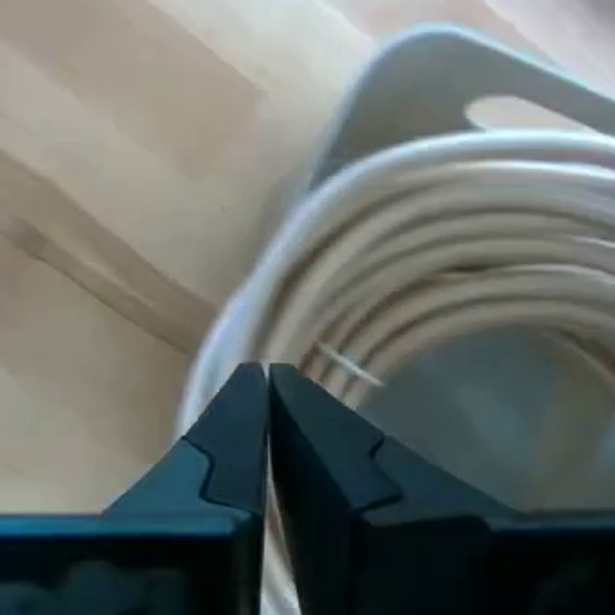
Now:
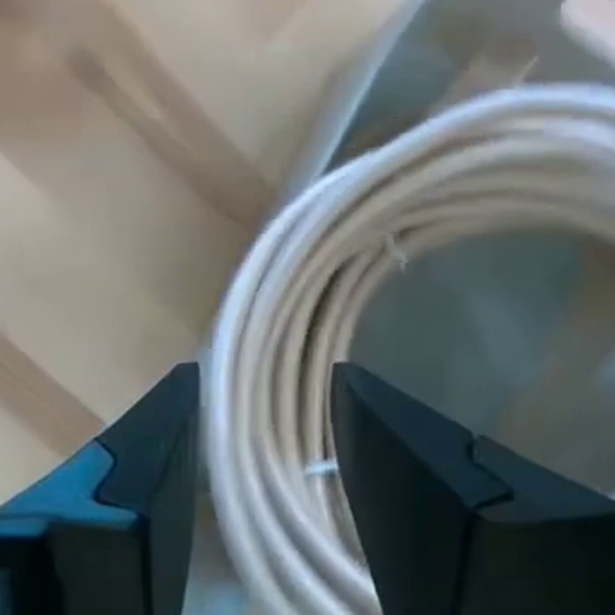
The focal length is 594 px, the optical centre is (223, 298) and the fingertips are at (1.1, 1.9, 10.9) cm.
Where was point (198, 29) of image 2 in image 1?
[129, 181]
